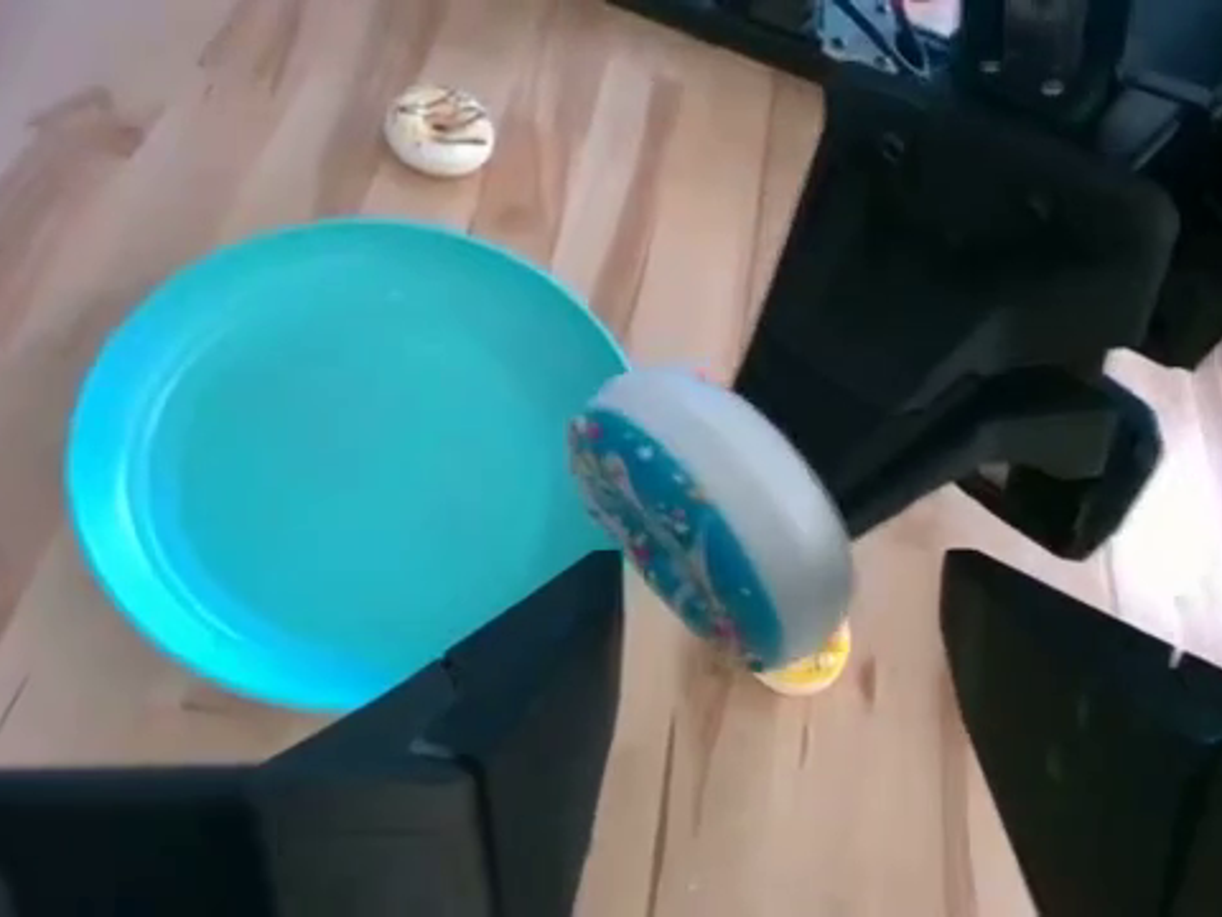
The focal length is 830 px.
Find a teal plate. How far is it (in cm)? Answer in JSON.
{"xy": [327, 508], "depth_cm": 30.6}
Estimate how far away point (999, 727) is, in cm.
9.0
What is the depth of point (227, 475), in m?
0.30
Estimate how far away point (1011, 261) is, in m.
0.12
